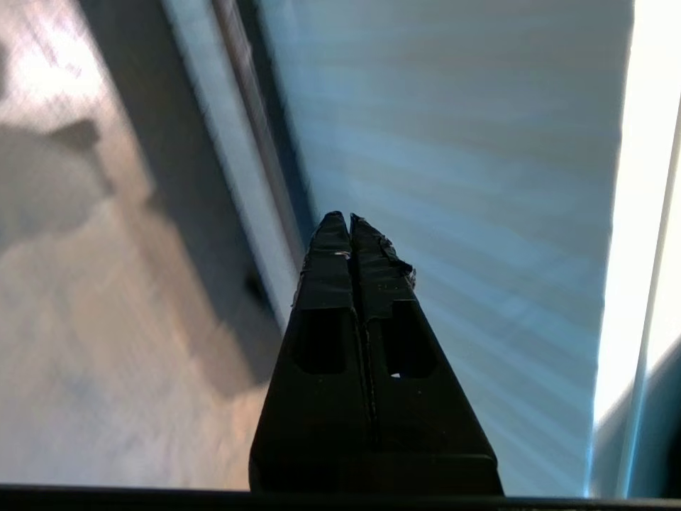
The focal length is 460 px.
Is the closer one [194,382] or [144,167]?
[144,167]

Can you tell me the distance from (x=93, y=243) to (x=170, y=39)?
0.209 metres

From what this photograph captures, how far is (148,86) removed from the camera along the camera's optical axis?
1.362ft

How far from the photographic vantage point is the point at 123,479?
0.552 metres

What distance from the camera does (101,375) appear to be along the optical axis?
1.595 feet

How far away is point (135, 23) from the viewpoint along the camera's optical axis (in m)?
0.392

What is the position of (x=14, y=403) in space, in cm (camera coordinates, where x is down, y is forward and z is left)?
(15.4, 44.7, 34.0)

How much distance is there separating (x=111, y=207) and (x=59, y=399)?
22.2 cm

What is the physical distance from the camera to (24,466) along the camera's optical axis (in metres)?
0.476

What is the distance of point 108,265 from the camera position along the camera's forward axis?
1.479 ft

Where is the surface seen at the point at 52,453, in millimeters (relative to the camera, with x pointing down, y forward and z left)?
(223, 488, 325)

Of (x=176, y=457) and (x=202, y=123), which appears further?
(x=176, y=457)

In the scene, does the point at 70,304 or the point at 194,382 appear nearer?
the point at 70,304

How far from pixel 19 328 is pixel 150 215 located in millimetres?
169

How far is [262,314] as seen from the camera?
0.577 m

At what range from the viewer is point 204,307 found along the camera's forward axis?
0.526 metres

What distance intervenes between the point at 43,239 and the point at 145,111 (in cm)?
15.5

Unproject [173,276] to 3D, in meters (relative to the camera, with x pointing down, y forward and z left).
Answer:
(0.023, 0.492, 0.186)

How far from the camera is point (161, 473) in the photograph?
57.7 centimetres

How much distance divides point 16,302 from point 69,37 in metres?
0.249

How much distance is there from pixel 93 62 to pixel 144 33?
5.3 centimetres
